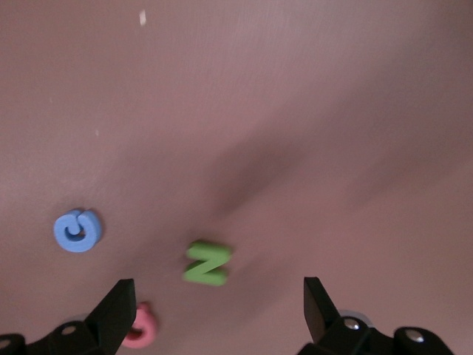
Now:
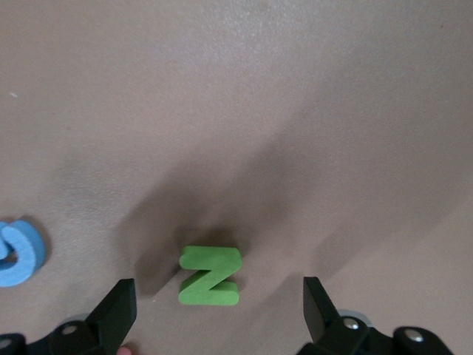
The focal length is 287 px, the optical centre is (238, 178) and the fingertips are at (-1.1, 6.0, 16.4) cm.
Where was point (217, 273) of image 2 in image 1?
[211, 263]
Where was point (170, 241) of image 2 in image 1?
[187, 232]
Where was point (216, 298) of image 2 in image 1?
[208, 279]
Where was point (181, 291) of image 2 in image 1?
[184, 272]
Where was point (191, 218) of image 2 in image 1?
[208, 213]
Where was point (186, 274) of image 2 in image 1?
[189, 261]
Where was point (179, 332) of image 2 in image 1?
[180, 299]
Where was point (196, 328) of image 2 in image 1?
[192, 297]
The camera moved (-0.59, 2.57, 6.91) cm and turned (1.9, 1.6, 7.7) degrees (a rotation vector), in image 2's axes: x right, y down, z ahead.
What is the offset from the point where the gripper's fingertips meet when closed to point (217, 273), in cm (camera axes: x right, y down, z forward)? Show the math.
In image 1: (211, 263)
Lens distortion: small
Corrected for the turn = (211, 263) rotated by (-1.9, -1.6, -7.7) degrees = (215, 277)
Parallax in y = 277 − 273 = 4 px, too small to triangulate
Depth ≈ 14.1 cm
Right of the camera = (x − centre x) × depth / focal length = (217 − 238) × 14.1 / 287 = -1.0 cm
Down from the camera = (y − centre y) × depth / focal length = (273 − 178) × 14.1 / 287 = 4.7 cm
Offset = (right, down, depth) − fingertips = (-1.0, 4.7, 14.1) − (-1.1, 6.0, 16.4) = (0.1, -1.3, -2.3) cm
If I closed now, would that point be between the fingertips? maybe
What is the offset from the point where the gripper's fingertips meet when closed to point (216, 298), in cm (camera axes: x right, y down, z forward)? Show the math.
In image 1: (208, 279)
Lens distortion: small
Corrected for the turn = (208, 279) rotated by (-1.9, -1.6, -7.7) degrees = (214, 294)
Parallax in y = 294 − 298 = -4 px, too small to triangulate
Depth ≈ 14.5 cm
Right of the camera = (x − centre x) × depth / focal length = (216 − 238) × 14.5 / 287 = -1.1 cm
Down from the camera = (y − centre y) × depth / focal length = (298 − 178) × 14.5 / 287 = 6.1 cm
Offset = (right, down, depth) − fingertips = (-1.1, 6.1, 14.5) − (-1.1, 6.0, 16.4) = (0.0, 0.1, -1.9) cm
If I closed now, would that point be between the fingertips? yes
